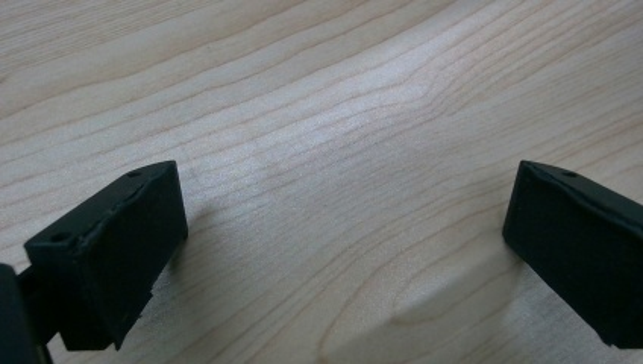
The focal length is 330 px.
the surface at (102, 37) distance from viewpoint: 12 centimeters
the surface at (234, 141) ↔ the surface at (425, 342) distance: 8 centimeters
the surface at (258, 90) distance to camera: 11 centimeters
distance from the surface at (305, 319) to the surface at (102, 37): 12 centimeters
point-to-point distance the surface at (234, 87)–the surface at (184, 178): 4 centimeters
